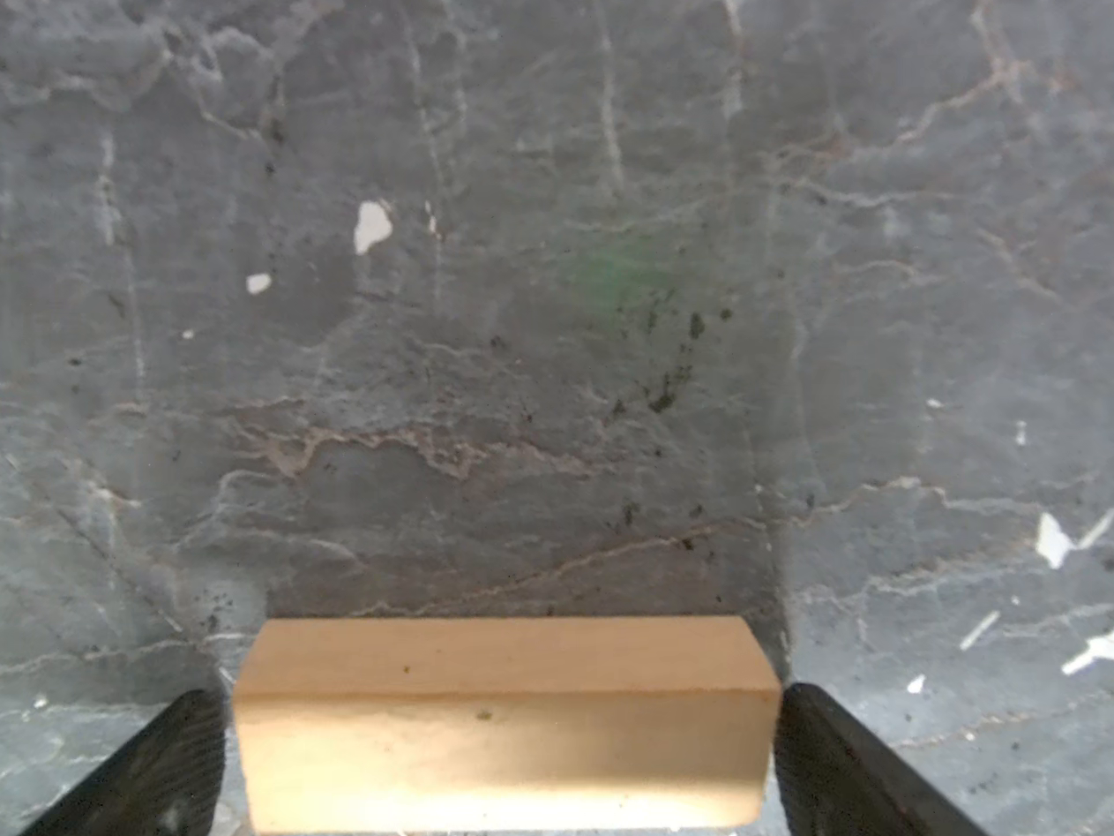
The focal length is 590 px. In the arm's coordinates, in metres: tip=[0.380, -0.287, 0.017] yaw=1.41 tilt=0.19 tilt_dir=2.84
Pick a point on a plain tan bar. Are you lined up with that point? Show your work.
Plain tan bar: pixel (504, 721)
Going straight down, the gripper lands at: (495, 733)
Error right in the picture ≈ 0.000 m
Error up in the picture ≈ 0.012 m
Picture right, in the arm's axes = (cos(yaw), sin(yaw)) = (cos(1.41), sin(1.41)) = (0.160, 0.987)
Picture up, in the arm's axes = (-sin(yaw), cos(yaw)) = (-0.987, 0.160)
Move = error right × picture right + error up × picture up = 0.000 × (0.160, 0.987) + 0.012 × (-0.987, 0.160) = (-0.012, 0.002) m
Goal = tip + move = (0.380, -0.287) + (-0.012, 0.002) = (0.368, -0.285) m
Length of the move = √((-0.012)² + 0.002²) = 0.012 m
Lined up (within 0.02 m)? 0.012 < 0.02, so yes
